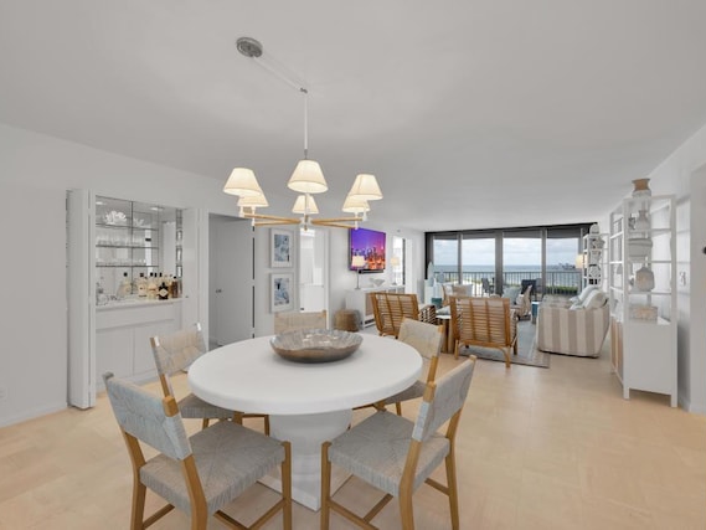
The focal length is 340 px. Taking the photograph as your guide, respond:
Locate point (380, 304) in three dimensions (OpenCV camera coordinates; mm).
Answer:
(398, 569, 4837)

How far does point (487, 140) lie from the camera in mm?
2833

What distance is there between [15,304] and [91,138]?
146 cm

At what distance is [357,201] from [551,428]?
7.29 feet

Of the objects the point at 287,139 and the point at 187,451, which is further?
the point at 287,139

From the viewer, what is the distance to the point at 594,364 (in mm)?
4153

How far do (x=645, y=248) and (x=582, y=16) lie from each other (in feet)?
8.62

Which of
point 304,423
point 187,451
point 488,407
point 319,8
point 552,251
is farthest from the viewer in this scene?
point 552,251

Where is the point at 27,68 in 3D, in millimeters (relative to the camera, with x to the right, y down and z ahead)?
(-1785, -1079, 1922)

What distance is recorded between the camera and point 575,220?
7993mm

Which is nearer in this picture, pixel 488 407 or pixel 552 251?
pixel 488 407

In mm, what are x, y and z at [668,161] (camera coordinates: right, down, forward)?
(3154, -1030, 3281)

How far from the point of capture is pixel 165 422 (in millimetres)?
1115

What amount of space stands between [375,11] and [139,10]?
0.99 m

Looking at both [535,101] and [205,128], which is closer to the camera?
[535,101]

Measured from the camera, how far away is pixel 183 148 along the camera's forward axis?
3.13 meters

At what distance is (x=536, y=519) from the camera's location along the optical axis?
1610mm

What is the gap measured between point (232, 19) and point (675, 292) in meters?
3.88

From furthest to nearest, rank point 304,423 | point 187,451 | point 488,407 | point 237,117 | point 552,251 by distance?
point 552,251 → point 488,407 → point 237,117 → point 304,423 → point 187,451

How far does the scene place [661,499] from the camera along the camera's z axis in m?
1.73

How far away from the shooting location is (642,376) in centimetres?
297

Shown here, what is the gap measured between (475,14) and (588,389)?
3.49 metres

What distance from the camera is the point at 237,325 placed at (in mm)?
4758
